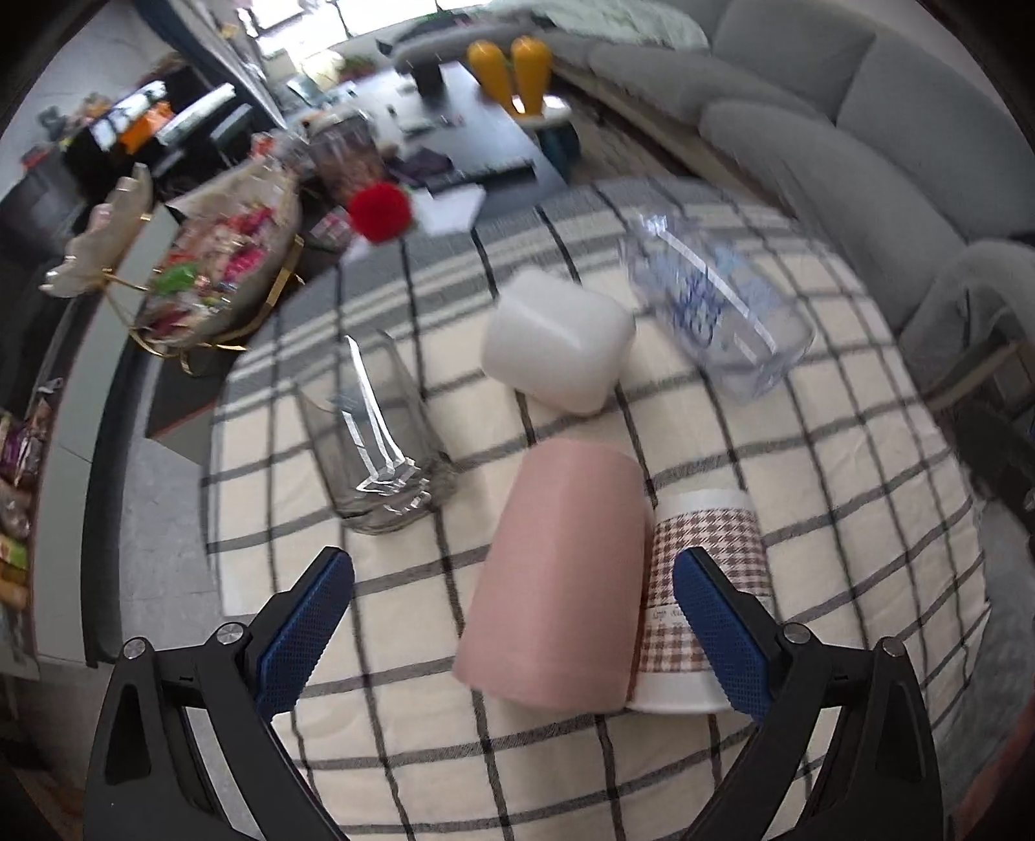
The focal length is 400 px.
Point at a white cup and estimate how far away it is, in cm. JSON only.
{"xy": [557, 340], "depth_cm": 18.8}
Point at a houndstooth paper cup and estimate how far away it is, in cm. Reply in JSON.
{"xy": [733, 539], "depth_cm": 14.4}
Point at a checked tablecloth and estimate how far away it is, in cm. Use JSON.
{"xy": [550, 777], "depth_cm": 15.4}
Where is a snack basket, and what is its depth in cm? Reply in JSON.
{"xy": [214, 272], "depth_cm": 36.6}
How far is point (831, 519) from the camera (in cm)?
18.5
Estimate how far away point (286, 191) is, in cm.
37.7
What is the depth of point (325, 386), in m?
0.197
